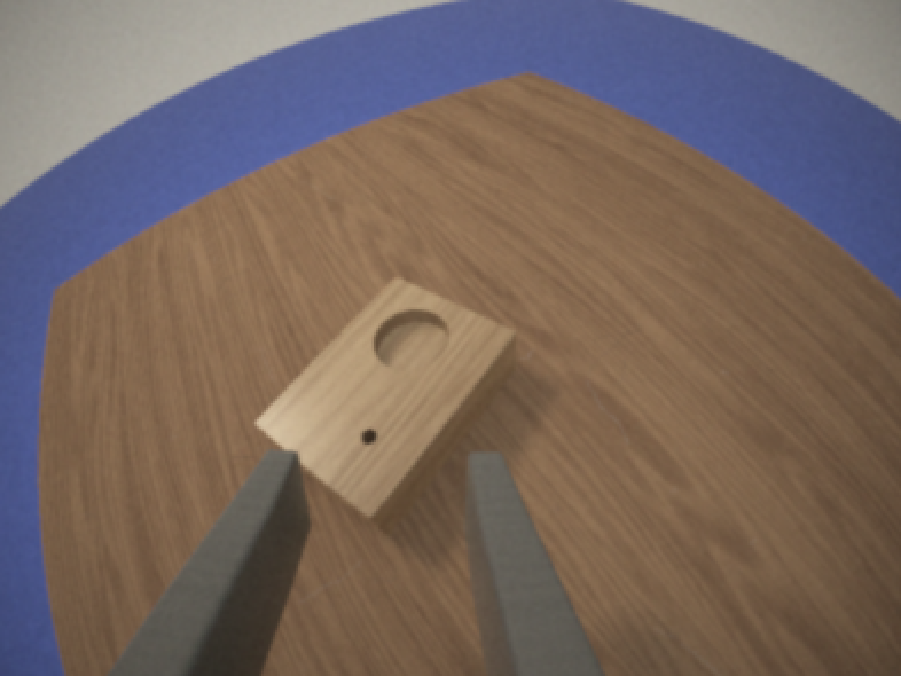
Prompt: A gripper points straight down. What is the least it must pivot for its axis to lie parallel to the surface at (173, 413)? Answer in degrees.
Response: 90 degrees.

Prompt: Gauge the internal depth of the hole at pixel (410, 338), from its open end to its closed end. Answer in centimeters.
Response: 0.8 cm.

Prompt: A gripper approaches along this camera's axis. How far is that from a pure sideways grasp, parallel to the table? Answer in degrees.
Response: 52 degrees.

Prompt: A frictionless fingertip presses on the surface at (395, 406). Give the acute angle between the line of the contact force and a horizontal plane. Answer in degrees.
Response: 90 degrees.

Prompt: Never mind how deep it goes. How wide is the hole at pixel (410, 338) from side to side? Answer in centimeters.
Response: 3.0 cm.

